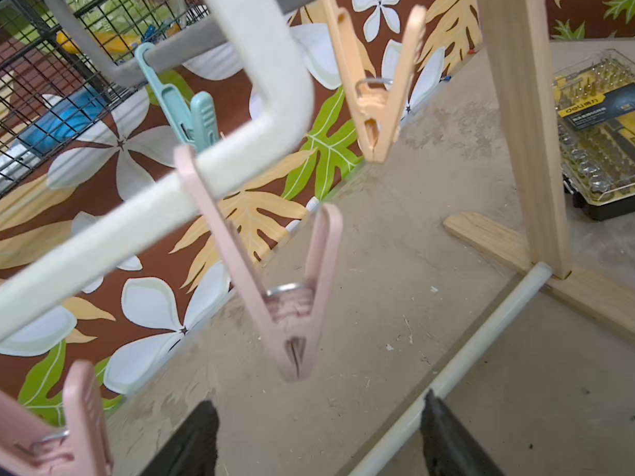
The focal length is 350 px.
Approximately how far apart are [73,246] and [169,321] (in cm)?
47.1

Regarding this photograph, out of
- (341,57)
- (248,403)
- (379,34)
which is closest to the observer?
(341,57)

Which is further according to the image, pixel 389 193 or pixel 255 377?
pixel 389 193

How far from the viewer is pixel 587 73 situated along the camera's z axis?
0.38 metres

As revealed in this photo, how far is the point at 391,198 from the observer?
1.528ft

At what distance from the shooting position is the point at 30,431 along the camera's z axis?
0.343ft

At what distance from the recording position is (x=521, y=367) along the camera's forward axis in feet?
0.91

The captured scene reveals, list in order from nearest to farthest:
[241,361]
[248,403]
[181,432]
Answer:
1. [181,432]
2. [248,403]
3. [241,361]

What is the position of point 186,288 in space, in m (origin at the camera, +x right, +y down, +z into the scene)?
(-0.188, 0.067, 0.506)

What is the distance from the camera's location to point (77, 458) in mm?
103

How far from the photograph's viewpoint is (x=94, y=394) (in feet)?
0.35

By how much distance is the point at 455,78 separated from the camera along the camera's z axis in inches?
22.28

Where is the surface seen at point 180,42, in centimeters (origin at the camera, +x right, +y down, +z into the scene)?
(-6.5, -8.8, 16.3)

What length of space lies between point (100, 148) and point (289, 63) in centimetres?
40.2

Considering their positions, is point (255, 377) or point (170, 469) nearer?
point (170, 469)

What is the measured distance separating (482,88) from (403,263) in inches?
12.21

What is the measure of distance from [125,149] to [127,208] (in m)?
0.38

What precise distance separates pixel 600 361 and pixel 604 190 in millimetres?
138

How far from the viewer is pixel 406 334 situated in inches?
13.39

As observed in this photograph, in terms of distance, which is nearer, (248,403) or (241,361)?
(248,403)

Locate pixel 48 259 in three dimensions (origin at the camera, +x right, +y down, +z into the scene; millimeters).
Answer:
(-62, 4, 82)

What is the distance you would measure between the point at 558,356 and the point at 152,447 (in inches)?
16.54

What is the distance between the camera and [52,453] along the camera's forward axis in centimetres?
10.4
